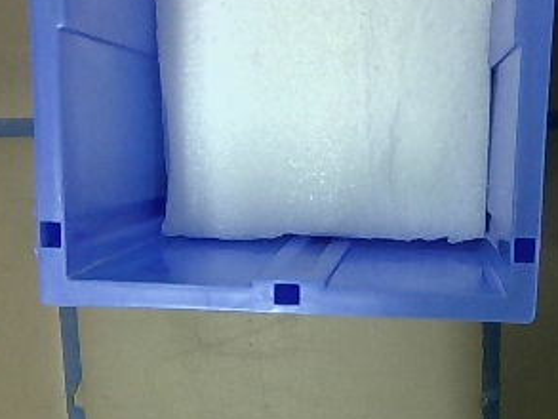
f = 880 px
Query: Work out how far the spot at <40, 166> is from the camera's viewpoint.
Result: Estimated at 37.3 cm.
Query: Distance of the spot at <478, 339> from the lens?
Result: That's 48.7 cm.
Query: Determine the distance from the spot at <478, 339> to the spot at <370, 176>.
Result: Best guess: 11.8 cm.
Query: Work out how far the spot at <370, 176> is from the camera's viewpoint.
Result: 45.2 cm, roughly.
